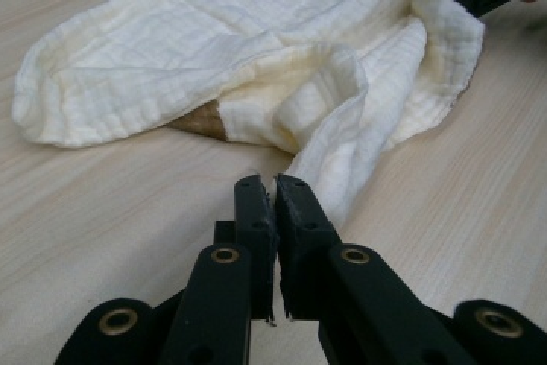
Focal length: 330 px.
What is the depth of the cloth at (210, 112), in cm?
17.1
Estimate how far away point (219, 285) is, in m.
0.063
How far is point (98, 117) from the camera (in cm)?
16.7
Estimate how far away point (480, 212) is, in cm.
16.6
